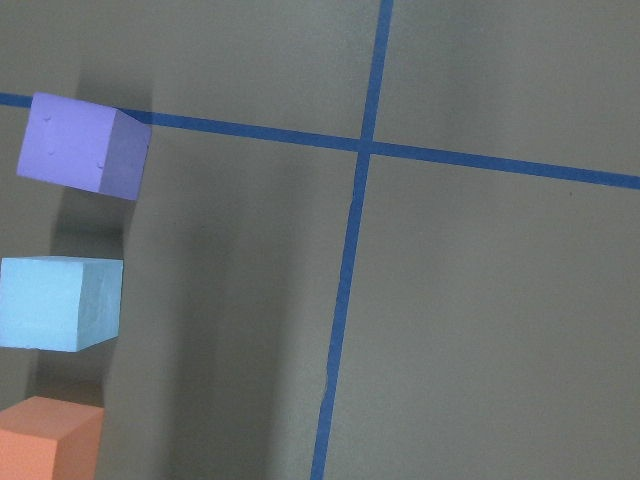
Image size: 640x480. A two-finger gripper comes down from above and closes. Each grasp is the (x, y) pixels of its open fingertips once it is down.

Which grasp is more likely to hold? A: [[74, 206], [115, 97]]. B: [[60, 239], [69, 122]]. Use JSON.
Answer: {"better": "A", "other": "finger_hits_object"}

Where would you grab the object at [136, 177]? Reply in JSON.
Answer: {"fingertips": [[50, 193], [132, 108]]}

